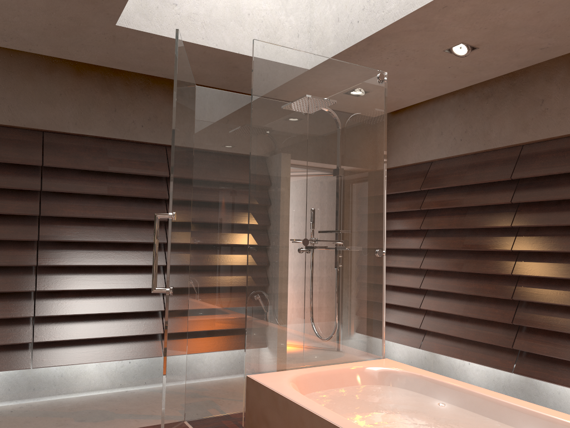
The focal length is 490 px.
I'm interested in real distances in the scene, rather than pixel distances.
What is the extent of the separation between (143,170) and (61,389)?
6.11 feet

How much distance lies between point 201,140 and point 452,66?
194cm

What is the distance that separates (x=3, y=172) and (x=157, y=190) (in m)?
1.15

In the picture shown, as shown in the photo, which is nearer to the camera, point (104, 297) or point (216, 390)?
point (216, 390)

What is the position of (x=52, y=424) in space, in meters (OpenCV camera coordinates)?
(-1.45, 1.31, 3.07)

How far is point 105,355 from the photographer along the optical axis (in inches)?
155

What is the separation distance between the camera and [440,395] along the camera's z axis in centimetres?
238

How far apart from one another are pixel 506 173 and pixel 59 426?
3.69m

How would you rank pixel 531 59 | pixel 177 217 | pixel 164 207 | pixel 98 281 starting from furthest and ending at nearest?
1. pixel 164 207
2. pixel 98 281
3. pixel 531 59
4. pixel 177 217

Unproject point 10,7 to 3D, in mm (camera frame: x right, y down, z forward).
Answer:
(-1615, -1212, 2902)

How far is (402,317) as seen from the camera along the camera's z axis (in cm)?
494

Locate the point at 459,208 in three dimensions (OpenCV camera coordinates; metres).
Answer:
(1.58, -0.05, 4.47)

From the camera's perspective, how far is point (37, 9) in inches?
115

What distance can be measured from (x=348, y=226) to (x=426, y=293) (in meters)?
2.31

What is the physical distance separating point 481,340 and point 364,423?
95.8 inches

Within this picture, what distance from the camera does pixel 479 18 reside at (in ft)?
9.56

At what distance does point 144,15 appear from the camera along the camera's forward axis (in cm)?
320

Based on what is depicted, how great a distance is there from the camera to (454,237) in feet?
14.6

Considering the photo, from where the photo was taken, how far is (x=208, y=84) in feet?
13.9

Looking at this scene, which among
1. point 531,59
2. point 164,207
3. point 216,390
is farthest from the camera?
point 164,207

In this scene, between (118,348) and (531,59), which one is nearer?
(531,59)

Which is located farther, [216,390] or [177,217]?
[216,390]

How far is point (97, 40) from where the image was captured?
3.36m
